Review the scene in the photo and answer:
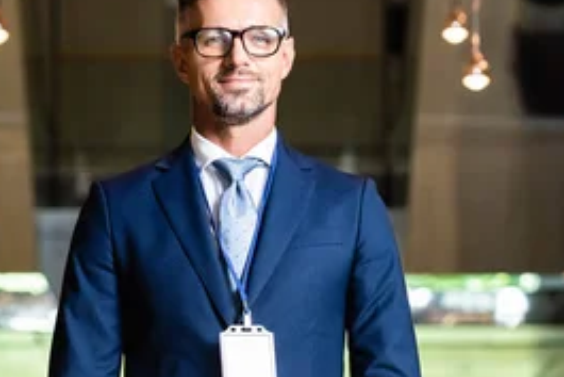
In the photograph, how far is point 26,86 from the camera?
12.6 m

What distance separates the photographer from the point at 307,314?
242 centimetres

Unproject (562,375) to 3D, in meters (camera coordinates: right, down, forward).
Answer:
(1.63, 1.09, 11.66)

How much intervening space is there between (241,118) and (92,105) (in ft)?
33.4

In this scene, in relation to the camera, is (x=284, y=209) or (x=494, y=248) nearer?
(x=284, y=209)

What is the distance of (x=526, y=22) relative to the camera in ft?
41.4

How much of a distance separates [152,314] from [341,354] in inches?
9.5

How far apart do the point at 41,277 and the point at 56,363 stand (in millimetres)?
9598

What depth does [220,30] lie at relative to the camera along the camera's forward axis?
2.45 m

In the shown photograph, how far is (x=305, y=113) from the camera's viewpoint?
12.5m

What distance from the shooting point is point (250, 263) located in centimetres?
243

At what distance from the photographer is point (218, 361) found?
2.38 meters

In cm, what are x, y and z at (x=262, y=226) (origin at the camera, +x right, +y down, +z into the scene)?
(-2, 5, 245)

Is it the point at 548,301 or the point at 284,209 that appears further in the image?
the point at 548,301

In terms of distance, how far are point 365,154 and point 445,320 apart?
1359 millimetres

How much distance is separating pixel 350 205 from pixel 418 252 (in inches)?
386

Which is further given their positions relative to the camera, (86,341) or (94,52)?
(94,52)

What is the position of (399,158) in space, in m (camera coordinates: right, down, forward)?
(0.73, -0.18, 12.50)

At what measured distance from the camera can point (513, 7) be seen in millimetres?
12615

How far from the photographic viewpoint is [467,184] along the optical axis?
1240 cm

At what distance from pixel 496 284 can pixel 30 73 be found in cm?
323
